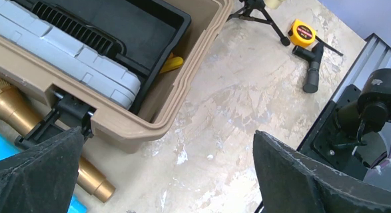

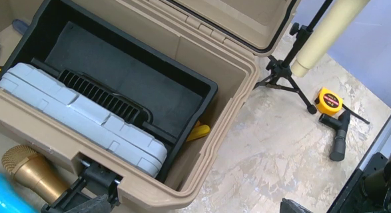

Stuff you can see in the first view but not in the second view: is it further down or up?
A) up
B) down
B
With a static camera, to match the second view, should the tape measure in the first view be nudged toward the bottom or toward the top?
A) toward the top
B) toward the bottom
B
